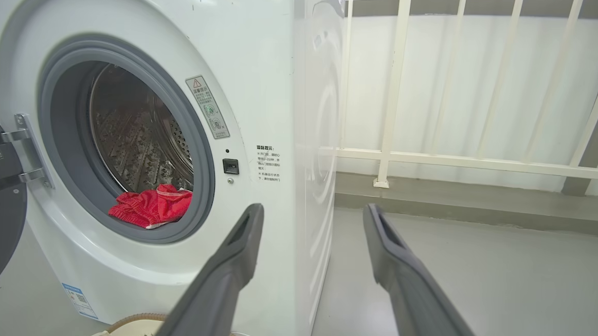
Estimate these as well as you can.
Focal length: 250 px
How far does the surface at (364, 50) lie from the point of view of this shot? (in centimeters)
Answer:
101.6cm.
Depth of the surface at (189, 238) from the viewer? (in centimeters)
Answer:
43.3cm.
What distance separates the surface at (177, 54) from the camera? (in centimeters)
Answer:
31.0cm.
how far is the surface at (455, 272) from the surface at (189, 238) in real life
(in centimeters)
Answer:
79.2cm.
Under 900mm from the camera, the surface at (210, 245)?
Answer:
Yep.
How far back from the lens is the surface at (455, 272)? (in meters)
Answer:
0.771m.
